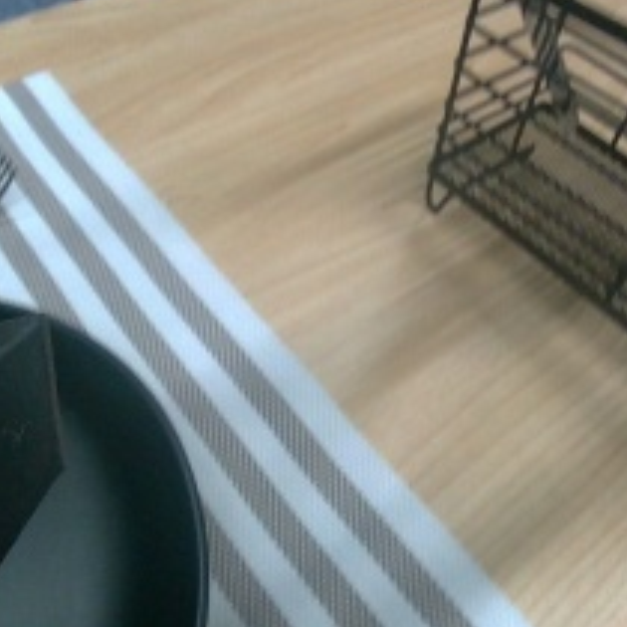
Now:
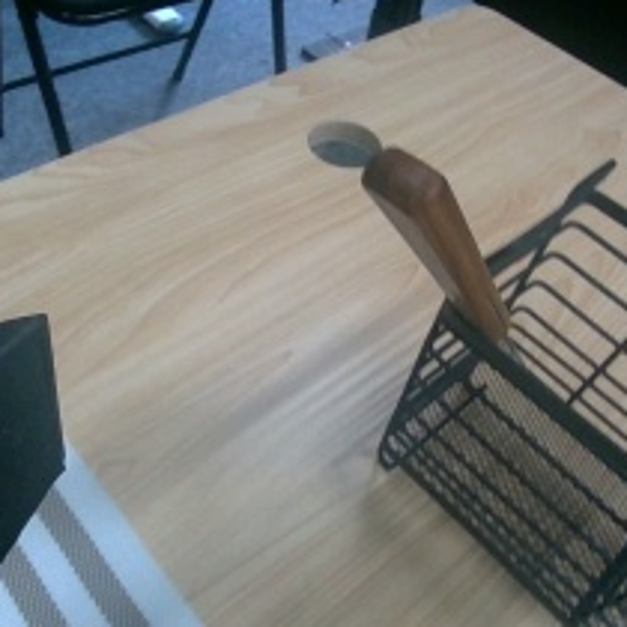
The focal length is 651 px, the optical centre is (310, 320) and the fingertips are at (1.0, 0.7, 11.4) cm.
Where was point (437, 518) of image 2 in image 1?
[483, 248]
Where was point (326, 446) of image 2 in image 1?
[378, 193]
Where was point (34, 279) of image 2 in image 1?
[115, 66]
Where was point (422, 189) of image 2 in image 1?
out of view
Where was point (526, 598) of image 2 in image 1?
[577, 308]
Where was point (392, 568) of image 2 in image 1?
[437, 285]
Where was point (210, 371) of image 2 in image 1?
[271, 136]
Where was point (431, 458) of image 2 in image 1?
[489, 194]
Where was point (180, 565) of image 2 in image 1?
[240, 272]
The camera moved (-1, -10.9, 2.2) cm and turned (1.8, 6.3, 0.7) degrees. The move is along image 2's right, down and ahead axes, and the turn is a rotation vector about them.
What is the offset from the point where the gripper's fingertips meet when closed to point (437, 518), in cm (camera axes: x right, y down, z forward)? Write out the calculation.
In image 1: (483, 248)
Lens distortion: small
With the camera's turn undone = (483, 248) rotated by (-1.8, -6.3, -0.7) degrees = (407, 268)
Parallax in y = 268 - 518 = -250 px
Pixels from centre = 268 - 320 = -52 px
Depth = (focal length * move down - pixels from centre * move ahead) / parallax = (651 * (-10.9) - (-52) * 2.2) / (-250) = (-7095.9 - (-114.4)) / (-250) = -6981.5 / (-250) = 27.9 cm
Right of the camera = (x - centre x) * depth / focal length = (437 - 310) * 27.9 / 651 = 5.4 cm
Down from the camera = (y - centre y) * depth / focal length = (518 - 320) * 27.9 / 651 = 8.5 cm
From the fingertips = (right, down, depth) - fingertips = (5.4, 8.5, 27.9) - (1.0, 0.7, 11.4) = (4.4, 7.8, 16.5) cm
If I closed now, would that point be between the fingertips? no
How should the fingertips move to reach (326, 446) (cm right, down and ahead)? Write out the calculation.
In image 1: (378, 193)
Lens distortion: small
With the camera's turn undone = (378, 193) rotated by (-1.8, -6.3, -0.7) degrees = (305, 214)
Parallax in y = 214 - 446 = -232 px
Pixels from centre = 214 - 320 = -106 px
Depth = (focal length * move down - pixels from centre * move ahead) / parallax = (651 * (-10.9) - (-106) * 2.2) / (-232) = (-7095.9 - (-233.2)) / (-232) = -6862.7 / (-232) = 29.6 cm
Right of the camera = (x - centre x) * depth / focal length = (326 - 310) * 29.6 / 651 = 0.7 cm
Down from the camera = (y - centre y) * depth / focal length = (446 - 320) * 29.6 / 651 = 5.7 cm
From the fingertips = (right, down, depth) - fingertips = (0.7, 5.7, 29.6) - (1.0, 0.7, 11.4) = (-0.3, 5.0, 18.2) cm
If I closed now, would that point be between the fingertips? no
